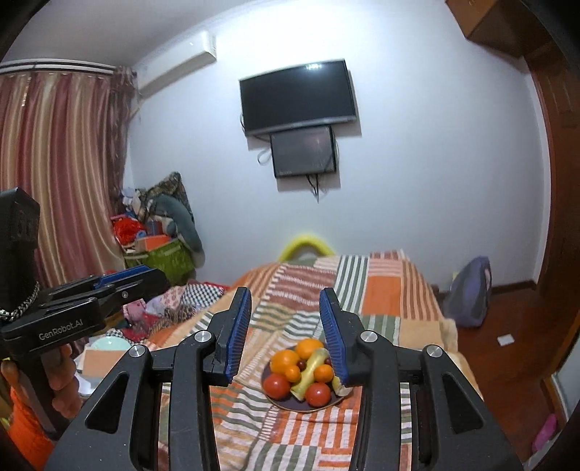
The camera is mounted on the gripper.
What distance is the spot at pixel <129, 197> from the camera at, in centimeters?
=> 167.8 cm
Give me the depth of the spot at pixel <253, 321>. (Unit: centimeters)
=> 61.2 cm
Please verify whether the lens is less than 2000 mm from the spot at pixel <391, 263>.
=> Yes
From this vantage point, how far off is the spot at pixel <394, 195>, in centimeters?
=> 128.1 cm
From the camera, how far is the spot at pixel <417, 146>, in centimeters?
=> 114.0 cm
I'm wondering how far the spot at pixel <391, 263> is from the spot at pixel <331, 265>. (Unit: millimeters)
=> 222 mm
